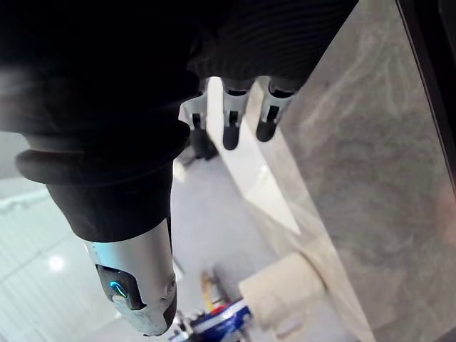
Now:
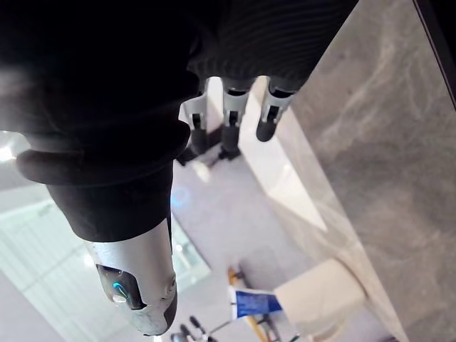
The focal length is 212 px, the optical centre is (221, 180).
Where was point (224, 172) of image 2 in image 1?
[201, 173]
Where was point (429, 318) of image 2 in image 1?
[401, 327]
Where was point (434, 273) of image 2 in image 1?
[407, 280]
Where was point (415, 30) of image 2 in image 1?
[394, 25]
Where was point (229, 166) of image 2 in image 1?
[206, 167]
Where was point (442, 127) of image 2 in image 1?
[419, 127]
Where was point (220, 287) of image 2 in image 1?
[192, 292]
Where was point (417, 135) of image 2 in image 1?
[393, 134]
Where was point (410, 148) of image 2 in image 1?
[386, 148]
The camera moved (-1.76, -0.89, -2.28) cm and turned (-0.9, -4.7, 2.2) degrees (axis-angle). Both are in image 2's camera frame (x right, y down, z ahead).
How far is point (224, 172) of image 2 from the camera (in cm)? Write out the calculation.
Same point in image 1: (201, 173)
Lens distortion: small
Corrected for the turn = (201, 173) rotated by (0.9, 4.7, -2.2) degrees = (218, 170)
Parallax in x = 218 - 224 = -6 px, too small to triangulate
Estimated depth ≈ 68.8 cm
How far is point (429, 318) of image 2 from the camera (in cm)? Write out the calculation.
Same point in image 1: (401, 327)
Lens distortion: too large to triangulate
Estimated depth ≈ 25.1 cm
